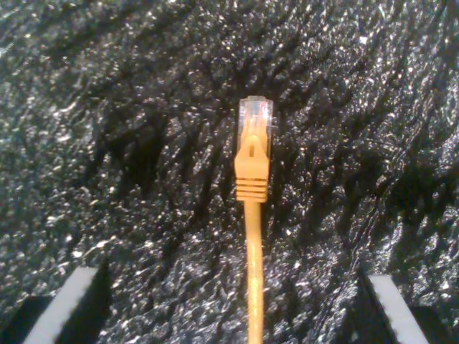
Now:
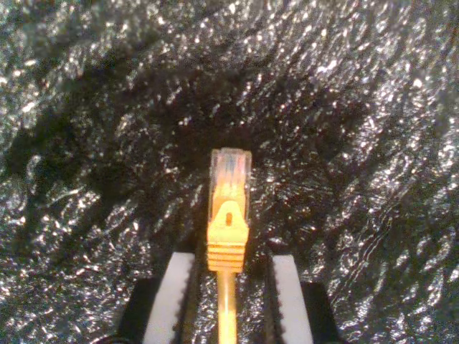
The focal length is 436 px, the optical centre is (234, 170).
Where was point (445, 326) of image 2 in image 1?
out of view
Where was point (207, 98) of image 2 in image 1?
[235, 53]
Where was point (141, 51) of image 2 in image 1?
[183, 15]
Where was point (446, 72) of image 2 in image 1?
[441, 29]
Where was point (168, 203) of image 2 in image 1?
[206, 147]
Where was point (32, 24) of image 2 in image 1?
out of view
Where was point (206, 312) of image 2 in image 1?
[239, 253]
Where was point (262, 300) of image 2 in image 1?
[288, 243]
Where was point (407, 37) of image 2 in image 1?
out of view
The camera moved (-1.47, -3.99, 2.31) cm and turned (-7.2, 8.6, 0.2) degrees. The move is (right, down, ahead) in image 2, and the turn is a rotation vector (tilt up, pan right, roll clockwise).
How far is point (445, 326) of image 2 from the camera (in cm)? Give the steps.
In image 1: out of view, so can't triangulate
Estimated depth ≈ 17.5 cm
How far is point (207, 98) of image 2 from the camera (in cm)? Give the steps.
In image 1: (235, 53)
Lens distortion: small
Without the rotation = (235, 53) rotated by (7.2, -8.6, -0.2) degrees = (167, -10)
Parallax in y = -10 - 98 = -108 px
Pixels from centre = -10 - 170 = -180 px
Depth = (focal length × move down - pixels from centre × move ahead) / parallax = (436 × (-3.99) - (-180) × 2.31) / (-108) = (-1739.64 - (-415.8)) / (-108) = -1323.84 / (-108) = 12.3 cm
